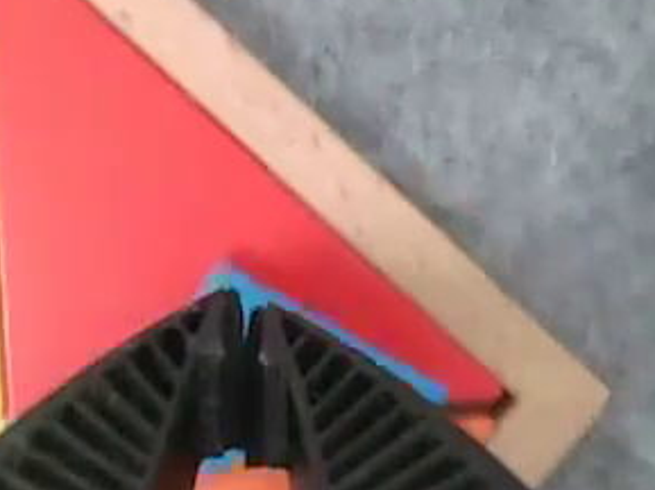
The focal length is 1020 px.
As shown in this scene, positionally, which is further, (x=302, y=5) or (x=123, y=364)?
(x=302, y=5)

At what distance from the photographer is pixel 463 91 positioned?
0.152 meters

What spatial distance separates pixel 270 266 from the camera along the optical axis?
0.476ft

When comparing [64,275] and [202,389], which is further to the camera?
[64,275]

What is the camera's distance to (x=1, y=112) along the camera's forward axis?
0.141m

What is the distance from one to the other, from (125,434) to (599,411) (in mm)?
78

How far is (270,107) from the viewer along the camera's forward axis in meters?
0.143

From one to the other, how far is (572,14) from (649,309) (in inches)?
1.81

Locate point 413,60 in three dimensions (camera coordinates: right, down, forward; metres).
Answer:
(0.013, -0.028, 0.151)

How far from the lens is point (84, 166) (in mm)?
142

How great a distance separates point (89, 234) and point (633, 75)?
84 mm

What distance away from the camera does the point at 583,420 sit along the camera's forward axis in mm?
149

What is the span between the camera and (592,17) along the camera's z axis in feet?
0.499

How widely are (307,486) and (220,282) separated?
0.045 m

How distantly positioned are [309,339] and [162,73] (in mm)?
47

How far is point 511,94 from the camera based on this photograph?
0.152m

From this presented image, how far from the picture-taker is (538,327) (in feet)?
0.480

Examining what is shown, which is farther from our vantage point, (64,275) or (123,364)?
(64,275)

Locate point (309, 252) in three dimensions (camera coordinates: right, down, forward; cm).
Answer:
(-0.3, 0.1, 14.5)

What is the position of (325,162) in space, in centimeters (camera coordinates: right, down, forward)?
(0.0, -1.2, 14.3)
